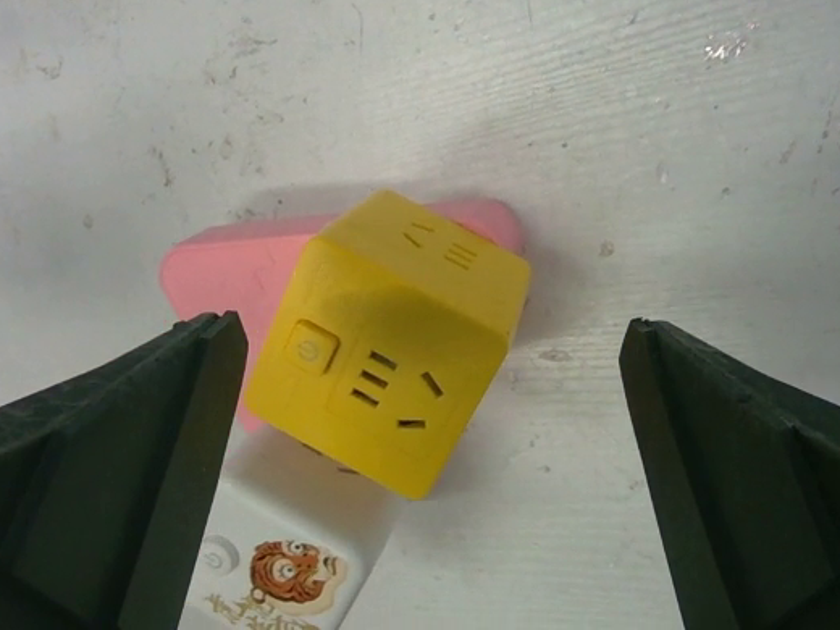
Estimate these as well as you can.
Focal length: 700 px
Input: Can I get the width of the yellow cube near x=406, y=298?
Options: 106 millimeters | 57 millimeters | 17 millimeters | 31 millimeters
Output: 57 millimeters
Input: What distance separates the yellow cube near x=406, y=298 from the camera?
Options: 654 millimeters | 180 millimeters | 343 millimeters
Output: 180 millimeters
Input: Measure the straight-line distance from the yellow cube near x=406, y=298 to the white socket block near x=301, y=517.
Options: 334 millimeters | 208 millimeters | 81 millimeters | 129 millimeters
Output: 81 millimeters
